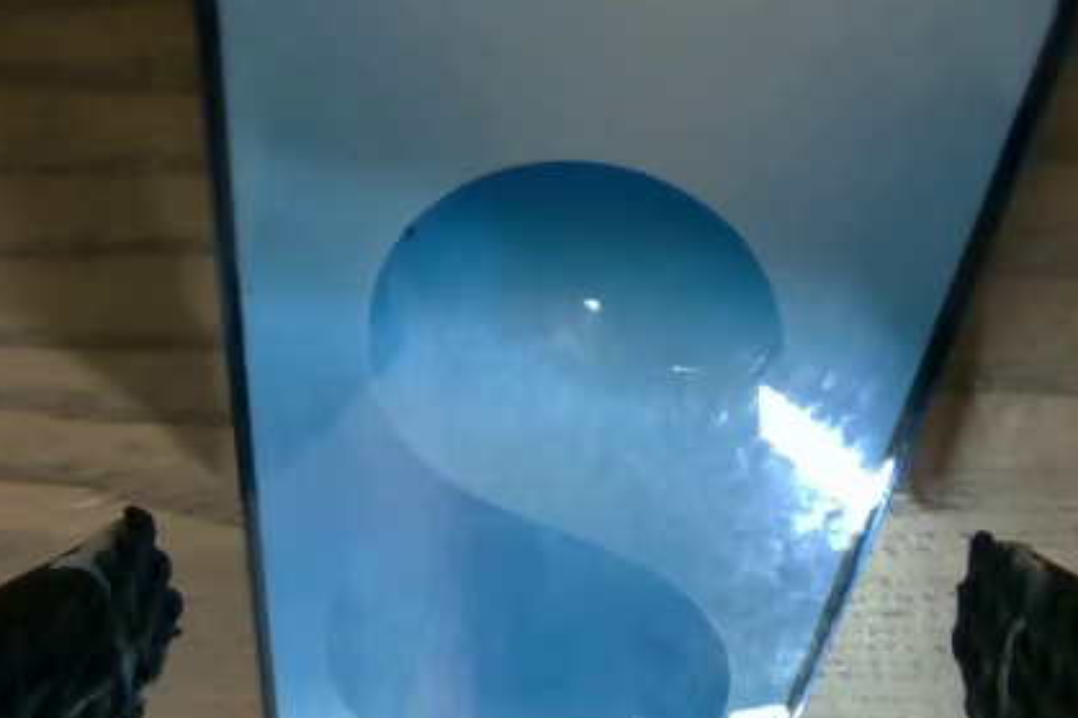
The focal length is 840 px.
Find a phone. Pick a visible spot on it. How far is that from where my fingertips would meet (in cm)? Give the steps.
Where the fingertips would meet: pixel (561, 590), depth ≈ 9.5 cm
Phone: pixel (629, 75), depth ≈ 7.5 cm
Forward = object depth - fingertip depth = 7.5 - 9.5 = -2.0 cm
Right of the fingertips ≈ 0.6 cm
Down from the fingertips ≈ -5.3 cm
Straight-line distance = sqrt(forward^2 + right^2 + down^2) = sqrt((-2.0)^2 + 0.6^2 + (-5.3)^2) = 5.7 cm
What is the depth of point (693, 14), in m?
0.072
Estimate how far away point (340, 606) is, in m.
0.111
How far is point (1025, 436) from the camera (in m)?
0.100
